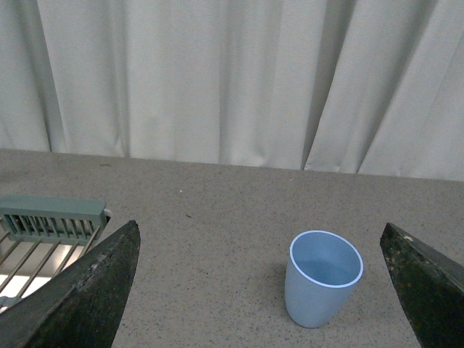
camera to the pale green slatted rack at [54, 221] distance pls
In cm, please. The pale green slatted rack at [54, 221] sits about 47.9 centimetres away.
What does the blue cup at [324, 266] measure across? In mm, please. The blue cup at [324, 266]: about 73 millimetres.
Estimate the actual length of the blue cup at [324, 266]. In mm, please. around 113 millimetres
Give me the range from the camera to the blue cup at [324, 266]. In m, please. Around 0.364 metres.
